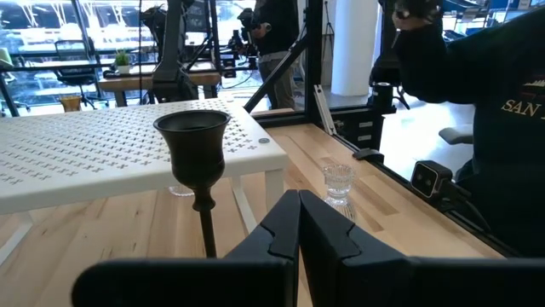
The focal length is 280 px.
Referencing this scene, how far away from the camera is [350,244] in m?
0.06

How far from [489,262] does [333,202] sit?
1.076ft

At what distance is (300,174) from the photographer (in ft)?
1.81

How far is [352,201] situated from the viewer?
0.46m

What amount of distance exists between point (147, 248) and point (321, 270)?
1.182 ft

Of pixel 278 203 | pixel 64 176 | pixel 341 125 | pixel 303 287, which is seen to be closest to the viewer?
pixel 278 203

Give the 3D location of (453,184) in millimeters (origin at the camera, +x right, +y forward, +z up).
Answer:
(262, 401, -40)

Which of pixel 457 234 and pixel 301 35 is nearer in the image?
pixel 457 234

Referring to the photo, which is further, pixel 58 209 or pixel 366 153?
pixel 366 153

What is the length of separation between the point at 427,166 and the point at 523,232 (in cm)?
15.1

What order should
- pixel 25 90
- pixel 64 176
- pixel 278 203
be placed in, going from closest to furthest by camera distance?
pixel 278 203 → pixel 64 176 → pixel 25 90

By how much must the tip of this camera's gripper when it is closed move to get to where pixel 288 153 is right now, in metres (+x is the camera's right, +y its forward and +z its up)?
(0.023, 0.543, 0.026)

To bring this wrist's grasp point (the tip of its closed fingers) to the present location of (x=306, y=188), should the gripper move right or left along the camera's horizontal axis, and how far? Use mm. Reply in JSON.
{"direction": "right", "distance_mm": 47}

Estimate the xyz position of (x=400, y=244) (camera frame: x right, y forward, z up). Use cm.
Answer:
(16.5, 35.8, -11.4)

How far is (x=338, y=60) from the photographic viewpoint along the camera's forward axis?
375.7 cm

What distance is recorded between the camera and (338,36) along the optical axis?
3632 mm

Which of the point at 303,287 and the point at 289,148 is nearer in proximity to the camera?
the point at 303,287

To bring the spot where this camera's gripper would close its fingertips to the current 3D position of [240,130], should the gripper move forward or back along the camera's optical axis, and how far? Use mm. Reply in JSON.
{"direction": "forward", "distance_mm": 170}

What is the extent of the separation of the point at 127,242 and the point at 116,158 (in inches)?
8.42

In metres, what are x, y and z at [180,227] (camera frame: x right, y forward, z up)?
(-0.141, 0.411, -0.105)

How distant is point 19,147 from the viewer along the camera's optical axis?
9.96 inches

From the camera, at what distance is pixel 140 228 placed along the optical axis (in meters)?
0.41

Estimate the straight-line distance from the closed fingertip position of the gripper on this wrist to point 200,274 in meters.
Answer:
0.08

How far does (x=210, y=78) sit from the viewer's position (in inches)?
95.71

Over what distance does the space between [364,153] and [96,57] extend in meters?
3.85

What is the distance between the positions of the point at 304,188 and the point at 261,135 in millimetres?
256

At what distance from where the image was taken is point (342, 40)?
362.2 centimetres
